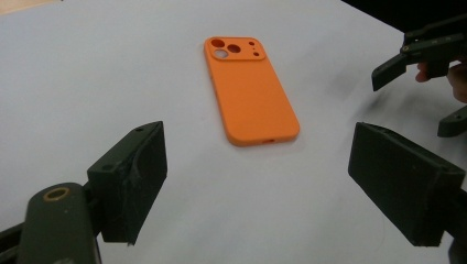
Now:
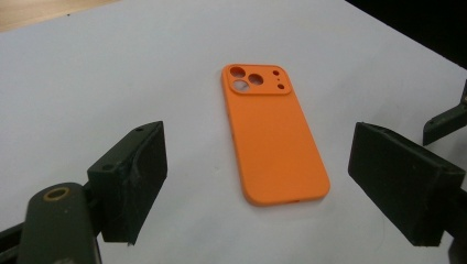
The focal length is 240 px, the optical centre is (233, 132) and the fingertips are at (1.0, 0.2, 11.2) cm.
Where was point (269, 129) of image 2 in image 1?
[247, 87]
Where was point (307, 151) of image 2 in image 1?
[280, 102]
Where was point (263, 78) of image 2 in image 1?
[240, 48]
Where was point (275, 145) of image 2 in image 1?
[253, 98]
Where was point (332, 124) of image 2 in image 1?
[301, 84]
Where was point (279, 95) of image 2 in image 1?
[254, 60]
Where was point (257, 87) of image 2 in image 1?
[235, 54]
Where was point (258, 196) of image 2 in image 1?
[239, 136]
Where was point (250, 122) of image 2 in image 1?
[230, 81]
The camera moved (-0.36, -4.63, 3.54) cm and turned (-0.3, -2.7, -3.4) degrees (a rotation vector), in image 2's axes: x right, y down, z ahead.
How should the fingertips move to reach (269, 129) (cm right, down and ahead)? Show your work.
Same point in image 1: (247, 87)
Lens distortion: small
Without the rotation = (247, 87) rotated by (0.3, 2.7, 3.4) degrees = (261, 87)
Disparity in y = 87 − 129 = -42 px
Pixels from centre = 87 − 132 = -45 px
Depth = (focal length × move down − pixels from centre × move ahead) ÷ disparity = (240 × (-4.63) − (-45) × 3.54) ÷ (-42) = (-1111.2 − (-159.3)) ÷ (-42) = -951.9 ÷ (-42) = 22.7 cm
Right of the camera = (x − centre x) × depth ÷ focal length = (269 − 233) × 22.7 ÷ 240 = 3.4 cm
Down from the camera = (y − centre y) × depth ÷ focal length = (129 − 132) × 22.7 ÷ 240 = -0.3 cm
From the fingertips = (right, down, depth) − fingertips = (3.4, -0.3, 22.7) − (1.0, 0.2, 11.2) = (2.4, -0.5, 11.5) cm
Between the fingers? no
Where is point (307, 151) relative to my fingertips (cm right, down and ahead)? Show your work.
Same point in image 1: (280, 102)
Lens distortion: small
Without the rotation = (280, 102) rotated by (0.3, 2.7, 3.4) degrees = (294, 104)
Disparity in y = 104 − 151 = -47 px
Pixels from centre = 104 − 132 = -28 px
Depth = (focal length × move down − pixels from centre × move ahead) ÷ disparity = (240 × (-4.63) − (-28) × 3.54) ÷ (-47) = (-1111.2 − (-99.12)) ÷ (-47) = -1012.08 ÷ (-47) = 21.5 cm
Right of the camera = (x − centre x) × depth ÷ focal length = (307 − 233) × 21.5 ÷ 240 = 6.6 cm
Down from the camera = (y − centre y) × depth ÷ focal length = (151 − 132) × 21.5 ÷ 240 = 1.7 cm
From the fingertips = (right, down, depth) − fingertips = (6.6, 1.7, 21.5) − (1.0, 0.2, 11.2) = (5.6, 1.5, 10.3) cm
Between the fingers? no
